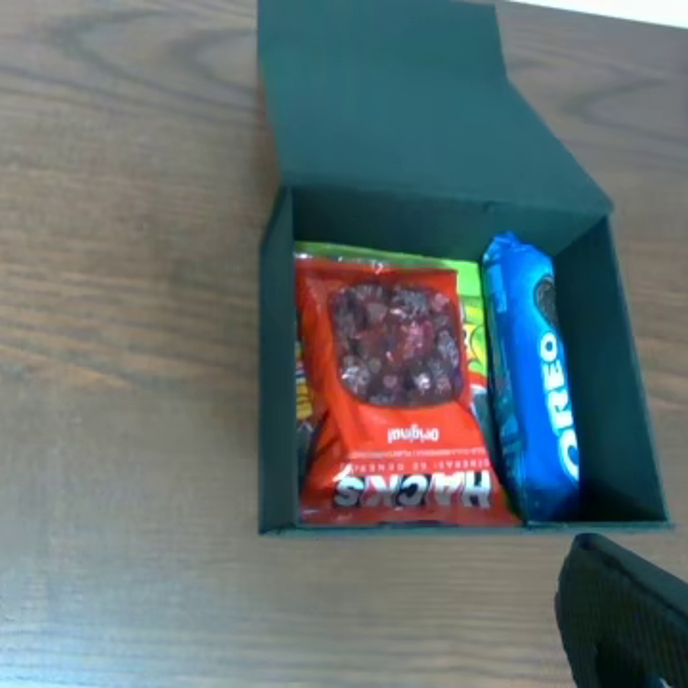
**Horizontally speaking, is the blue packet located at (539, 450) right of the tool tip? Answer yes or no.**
yes

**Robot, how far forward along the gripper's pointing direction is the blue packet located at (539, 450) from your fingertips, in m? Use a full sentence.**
The approach depth from the fingertips to the blue packet located at (539, 450) is about 0.217 m.

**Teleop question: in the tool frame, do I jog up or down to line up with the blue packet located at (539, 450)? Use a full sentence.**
In the gripper's frame, pointing straight at the blue packet located at (539, 450) requires the gripper to move down.

